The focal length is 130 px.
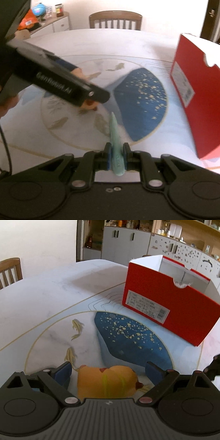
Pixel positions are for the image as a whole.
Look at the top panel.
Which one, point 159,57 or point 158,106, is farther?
point 159,57

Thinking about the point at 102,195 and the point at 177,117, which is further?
the point at 177,117

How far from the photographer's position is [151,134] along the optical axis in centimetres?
20.0

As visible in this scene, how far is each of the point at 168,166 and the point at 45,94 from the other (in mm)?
281

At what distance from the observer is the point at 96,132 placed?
0.206m

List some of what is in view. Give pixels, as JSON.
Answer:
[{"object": "green stick", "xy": [116, 143]}]

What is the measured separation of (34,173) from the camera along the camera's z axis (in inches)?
2.29

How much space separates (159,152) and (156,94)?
0.126 metres

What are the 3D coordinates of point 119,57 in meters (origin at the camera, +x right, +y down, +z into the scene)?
(0.026, -0.152, 0.359)

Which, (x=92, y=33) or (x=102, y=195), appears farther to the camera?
(x=92, y=33)

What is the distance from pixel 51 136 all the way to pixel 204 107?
247 millimetres

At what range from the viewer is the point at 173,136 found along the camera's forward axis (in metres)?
0.196

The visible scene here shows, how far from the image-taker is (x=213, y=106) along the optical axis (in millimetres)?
135

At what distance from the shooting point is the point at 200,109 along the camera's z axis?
167mm

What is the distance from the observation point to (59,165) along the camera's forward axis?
3.11 inches

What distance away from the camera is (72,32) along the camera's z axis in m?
0.561

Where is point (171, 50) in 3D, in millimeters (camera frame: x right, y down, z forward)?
(224, -222, 407)
